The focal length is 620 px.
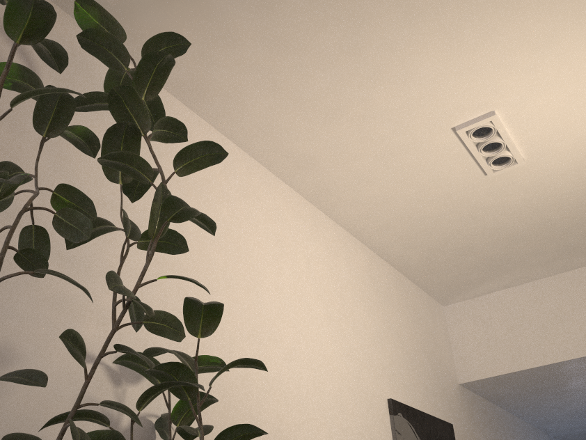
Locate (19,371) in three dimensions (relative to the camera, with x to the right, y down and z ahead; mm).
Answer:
(-603, 334, 1360)

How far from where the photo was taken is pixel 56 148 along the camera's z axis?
2622 mm

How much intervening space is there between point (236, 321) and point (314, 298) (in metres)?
0.92

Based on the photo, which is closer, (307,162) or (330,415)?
(330,415)

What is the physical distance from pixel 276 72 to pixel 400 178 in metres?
1.36

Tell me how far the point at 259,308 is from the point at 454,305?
340cm

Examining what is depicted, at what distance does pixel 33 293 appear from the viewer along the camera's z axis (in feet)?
7.49

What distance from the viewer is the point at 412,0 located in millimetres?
3017

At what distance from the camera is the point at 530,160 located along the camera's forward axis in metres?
4.22

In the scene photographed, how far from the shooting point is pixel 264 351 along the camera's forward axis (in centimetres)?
339

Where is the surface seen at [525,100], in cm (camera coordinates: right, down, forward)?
(139, -71, 369)

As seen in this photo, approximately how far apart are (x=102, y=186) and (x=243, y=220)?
1.07 m

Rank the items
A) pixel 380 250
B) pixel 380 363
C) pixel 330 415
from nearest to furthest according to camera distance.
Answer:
pixel 330 415 → pixel 380 363 → pixel 380 250

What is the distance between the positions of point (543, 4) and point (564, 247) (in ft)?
9.46

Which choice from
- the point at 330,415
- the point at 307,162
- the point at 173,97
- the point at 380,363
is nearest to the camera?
the point at 173,97

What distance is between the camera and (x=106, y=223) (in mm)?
2093

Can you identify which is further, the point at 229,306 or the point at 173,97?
the point at 173,97

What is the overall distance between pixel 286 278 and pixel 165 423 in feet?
4.99

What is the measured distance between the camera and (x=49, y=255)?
70.8 inches

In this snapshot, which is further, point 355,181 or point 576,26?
point 355,181

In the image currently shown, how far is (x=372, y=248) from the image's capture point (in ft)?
17.0

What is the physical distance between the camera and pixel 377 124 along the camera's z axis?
3.81 metres

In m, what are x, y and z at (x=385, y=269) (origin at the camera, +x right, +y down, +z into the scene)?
(0.80, 0.43, 5.35)
